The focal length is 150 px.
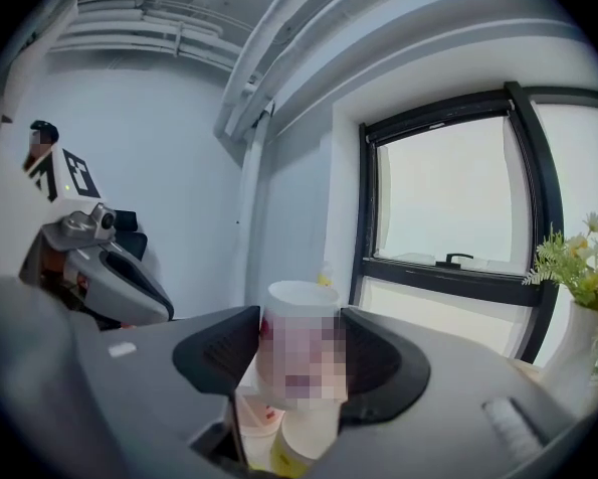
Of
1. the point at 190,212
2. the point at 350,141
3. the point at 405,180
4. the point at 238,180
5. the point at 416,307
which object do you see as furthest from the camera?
the point at 238,180

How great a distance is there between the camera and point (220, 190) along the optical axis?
1.35 m

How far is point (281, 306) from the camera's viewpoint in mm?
89

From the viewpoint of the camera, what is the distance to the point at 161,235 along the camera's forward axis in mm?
1057

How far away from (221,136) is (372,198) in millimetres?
1566

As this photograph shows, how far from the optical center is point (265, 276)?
1197 mm

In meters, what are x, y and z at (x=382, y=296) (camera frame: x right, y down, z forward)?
(0.459, 0.317, 0.751)

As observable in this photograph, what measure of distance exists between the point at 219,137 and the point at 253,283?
4.948 feet

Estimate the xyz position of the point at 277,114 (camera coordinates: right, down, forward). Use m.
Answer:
(-0.179, -1.046, 1.038)

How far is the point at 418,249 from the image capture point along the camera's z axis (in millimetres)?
647

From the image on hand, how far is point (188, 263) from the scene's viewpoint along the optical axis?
121.2 cm

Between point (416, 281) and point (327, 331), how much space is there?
743mm

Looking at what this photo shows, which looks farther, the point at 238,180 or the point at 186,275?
the point at 238,180

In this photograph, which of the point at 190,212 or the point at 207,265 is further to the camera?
the point at 207,265

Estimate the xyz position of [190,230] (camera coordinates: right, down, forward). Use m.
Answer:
(-0.990, -0.071, 1.211)

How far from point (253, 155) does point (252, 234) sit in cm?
67.1

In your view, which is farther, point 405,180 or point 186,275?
point 186,275

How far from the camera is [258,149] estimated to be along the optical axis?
107.8 centimetres

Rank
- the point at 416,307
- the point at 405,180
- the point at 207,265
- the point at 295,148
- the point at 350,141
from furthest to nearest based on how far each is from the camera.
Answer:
the point at 207,265 → the point at 295,148 → the point at 350,141 → the point at 405,180 → the point at 416,307

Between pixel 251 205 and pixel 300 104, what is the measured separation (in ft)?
2.85

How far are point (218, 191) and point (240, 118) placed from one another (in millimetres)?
716

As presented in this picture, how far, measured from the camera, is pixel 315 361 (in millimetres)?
77

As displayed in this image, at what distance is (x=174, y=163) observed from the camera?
3.479 ft
